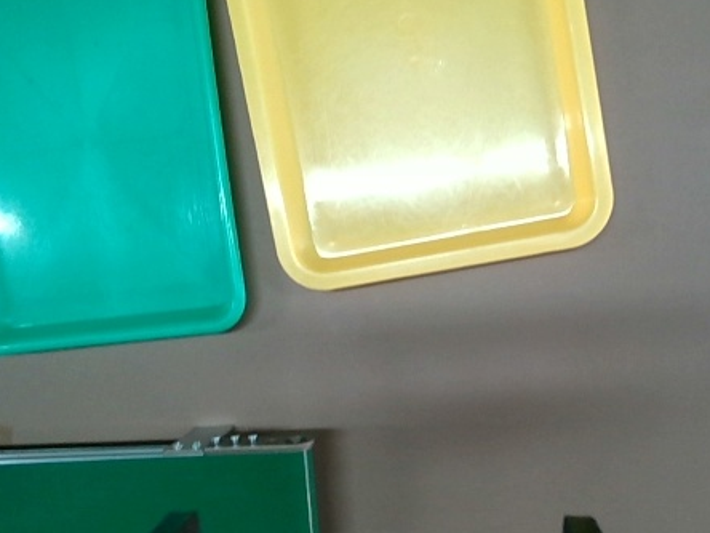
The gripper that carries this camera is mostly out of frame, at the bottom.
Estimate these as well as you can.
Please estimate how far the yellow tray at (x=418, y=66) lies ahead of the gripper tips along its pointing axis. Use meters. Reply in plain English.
Looks like 0.355 m.
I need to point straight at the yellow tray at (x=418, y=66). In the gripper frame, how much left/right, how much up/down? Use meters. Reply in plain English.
The gripper should go 0.006 m to the right and 0.210 m up.
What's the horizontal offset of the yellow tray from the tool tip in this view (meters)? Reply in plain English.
0.006 m to the right.
